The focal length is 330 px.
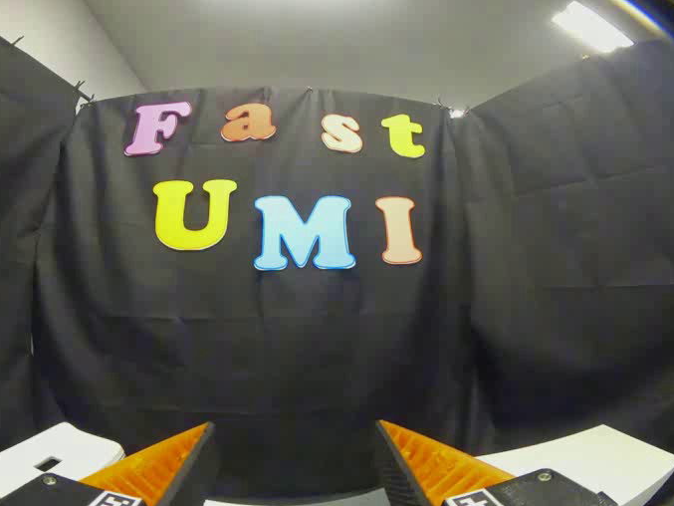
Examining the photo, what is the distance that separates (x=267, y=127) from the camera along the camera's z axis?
134.9 cm

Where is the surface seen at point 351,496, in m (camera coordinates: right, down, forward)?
(0.095, 1.123, 0.972)

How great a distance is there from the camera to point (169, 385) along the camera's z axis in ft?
3.026

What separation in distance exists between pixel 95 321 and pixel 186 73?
3.150 m

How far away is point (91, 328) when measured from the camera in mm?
908

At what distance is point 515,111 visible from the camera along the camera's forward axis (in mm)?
1155

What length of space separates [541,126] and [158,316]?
1675 millimetres

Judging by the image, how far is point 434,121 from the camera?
149.2 centimetres

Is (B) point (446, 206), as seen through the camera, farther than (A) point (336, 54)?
No

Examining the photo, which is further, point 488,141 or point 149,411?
point 488,141

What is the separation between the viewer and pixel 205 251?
3.619 feet

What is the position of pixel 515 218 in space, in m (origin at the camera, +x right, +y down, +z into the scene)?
(0.651, -0.161, 1.066)

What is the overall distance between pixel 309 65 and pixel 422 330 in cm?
289.6

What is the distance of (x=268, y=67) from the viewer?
2689mm

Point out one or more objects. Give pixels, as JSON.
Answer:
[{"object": "white tank", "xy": [42, 461]}, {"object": "white block", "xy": [604, 471]}]

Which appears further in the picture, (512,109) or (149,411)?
(512,109)

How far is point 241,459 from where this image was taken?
2.954 feet

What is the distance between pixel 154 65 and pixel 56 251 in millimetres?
2952
